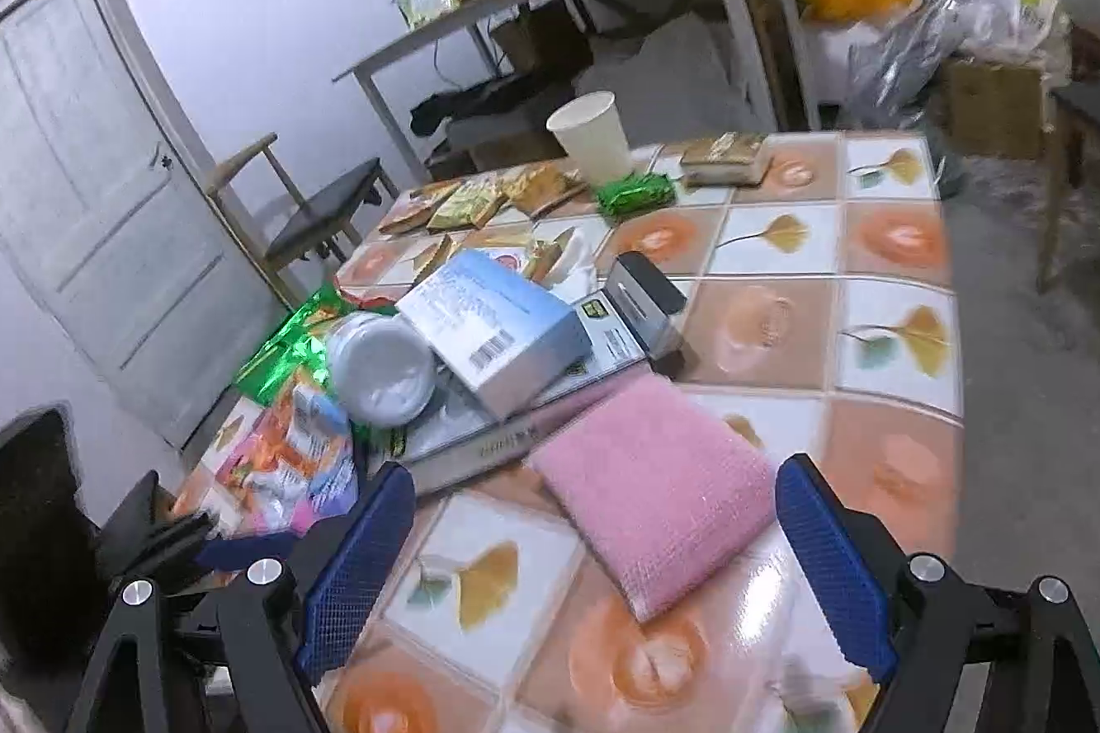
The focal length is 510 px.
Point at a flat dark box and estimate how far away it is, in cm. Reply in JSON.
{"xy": [639, 316], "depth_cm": 29.8}
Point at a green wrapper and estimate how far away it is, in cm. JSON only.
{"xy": [639, 193], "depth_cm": 43.8}
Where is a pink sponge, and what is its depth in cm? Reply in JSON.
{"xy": [654, 496], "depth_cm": 20.6}
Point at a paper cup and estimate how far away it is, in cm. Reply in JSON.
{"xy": [592, 135], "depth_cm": 46.9}
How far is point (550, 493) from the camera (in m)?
0.264
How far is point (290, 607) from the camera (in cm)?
6.3
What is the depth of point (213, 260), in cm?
159.9
